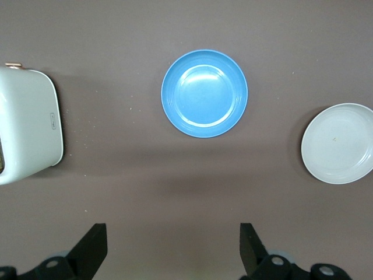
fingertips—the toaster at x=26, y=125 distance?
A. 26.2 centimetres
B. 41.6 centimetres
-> B
